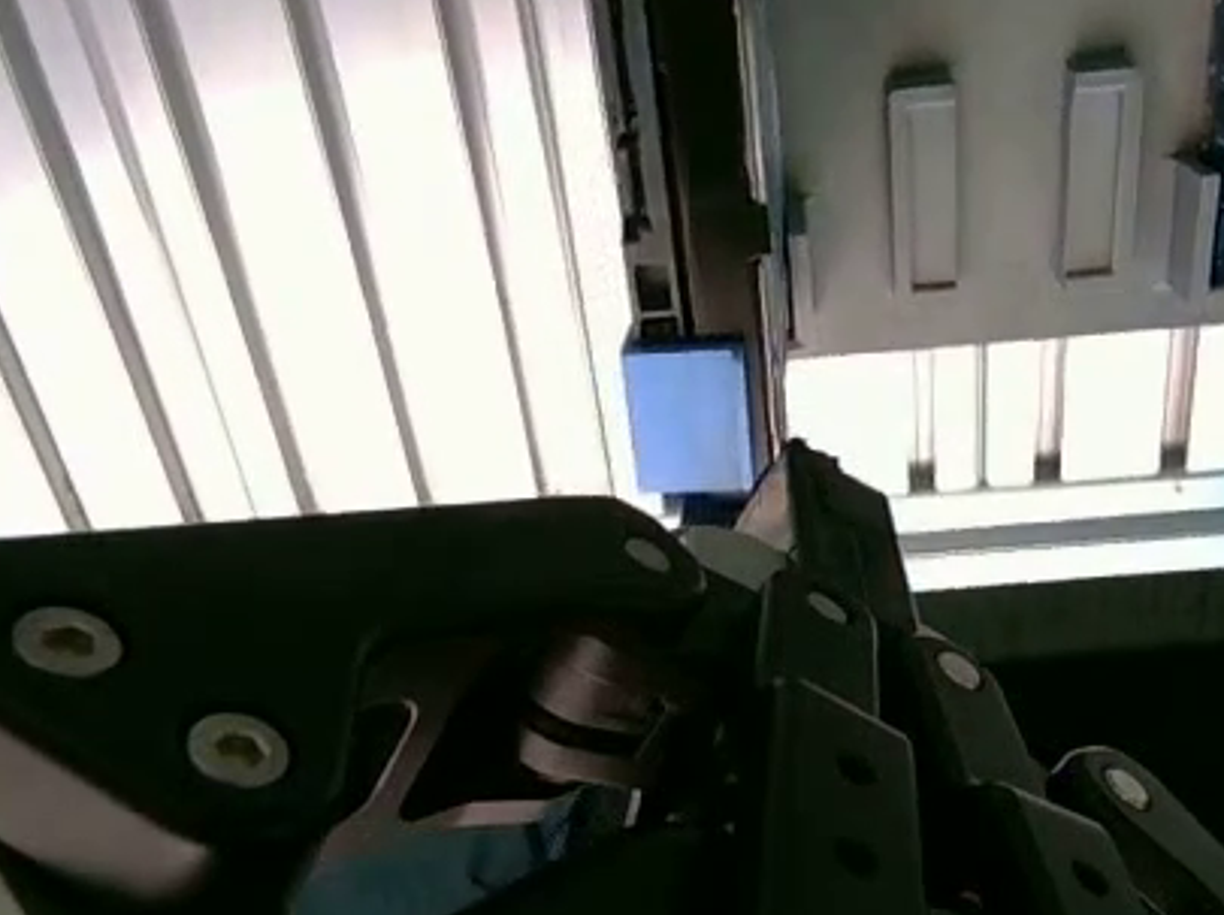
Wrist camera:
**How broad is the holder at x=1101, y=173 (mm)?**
19 mm

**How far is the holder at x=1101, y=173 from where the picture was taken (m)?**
0.316 m

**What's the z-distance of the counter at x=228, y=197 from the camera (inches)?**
13.3 in

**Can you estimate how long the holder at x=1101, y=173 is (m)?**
0.055 m

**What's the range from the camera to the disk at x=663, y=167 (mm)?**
185 mm

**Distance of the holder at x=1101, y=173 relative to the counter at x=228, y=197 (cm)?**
24.2 cm

